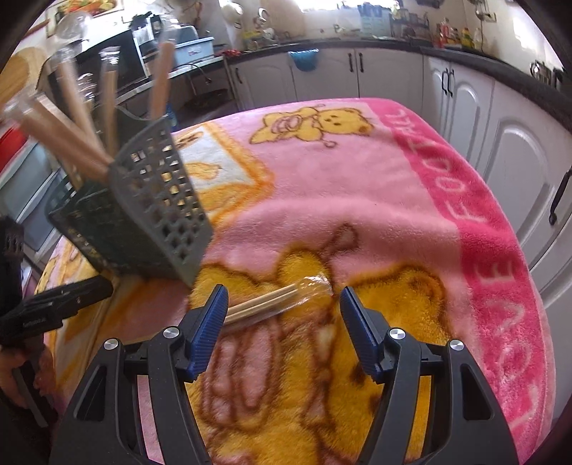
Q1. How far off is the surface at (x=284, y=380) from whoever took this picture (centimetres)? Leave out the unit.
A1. 11

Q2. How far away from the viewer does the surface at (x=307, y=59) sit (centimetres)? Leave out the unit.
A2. 95

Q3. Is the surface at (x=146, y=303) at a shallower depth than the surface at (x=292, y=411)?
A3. No.

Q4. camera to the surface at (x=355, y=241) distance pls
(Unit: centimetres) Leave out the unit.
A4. 17

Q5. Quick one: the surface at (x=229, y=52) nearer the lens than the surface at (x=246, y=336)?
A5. No.

